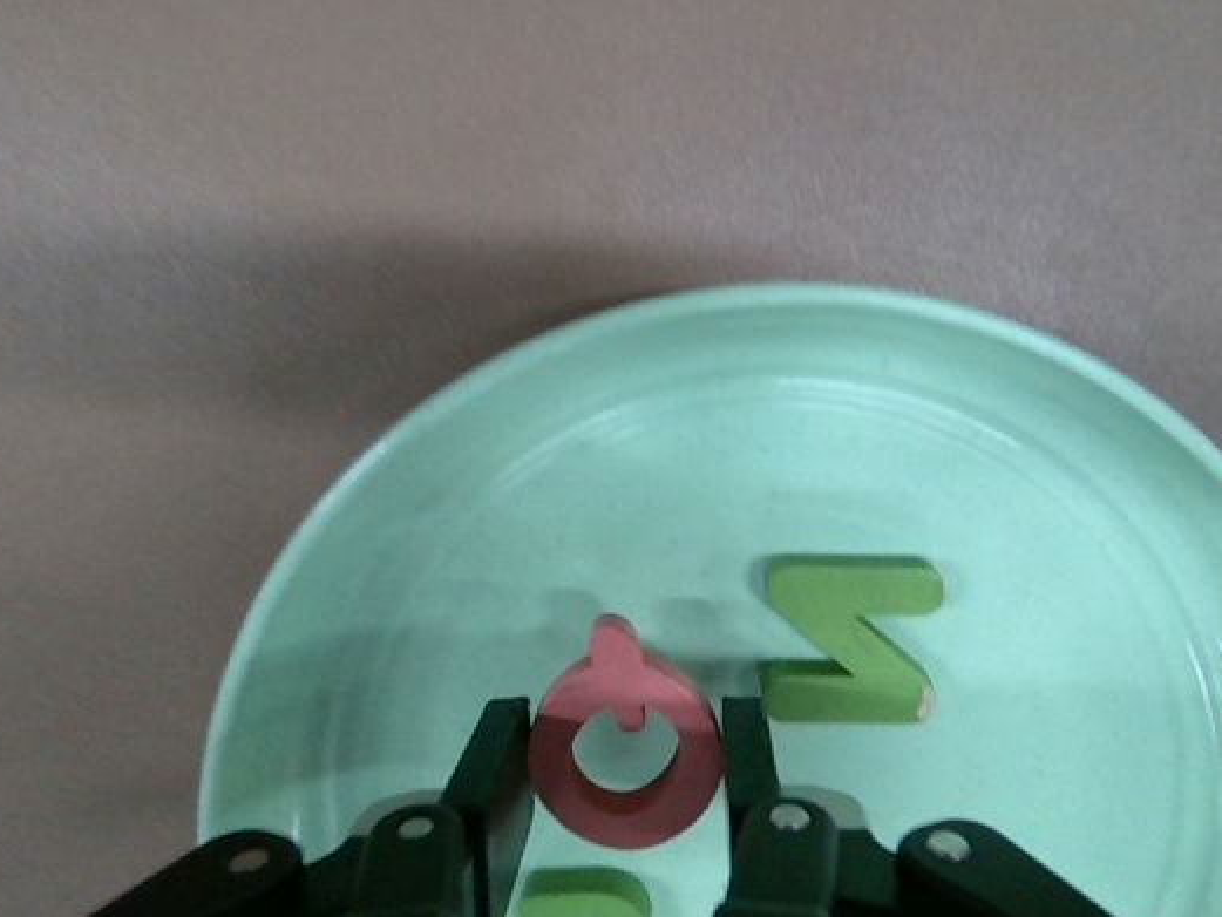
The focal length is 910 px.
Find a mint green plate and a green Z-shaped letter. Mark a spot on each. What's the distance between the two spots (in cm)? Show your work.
Mint green plate: at (1150, 716), depth ≈ 16.8 cm
Green Z-shaped letter: at (873, 681), depth ≈ 16.6 cm
Gap across the image ≈ 5.3 cm
Depth gap = 16.8 - 16.6 = 0.2 cm
Distance = sqrt(gap across the image^2 + depth gap^2) = sqrt(5.3^2 + 0.2^2) = 5.3 cm
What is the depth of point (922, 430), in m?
0.162
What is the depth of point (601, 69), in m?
0.161
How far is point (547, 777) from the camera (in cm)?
14.9
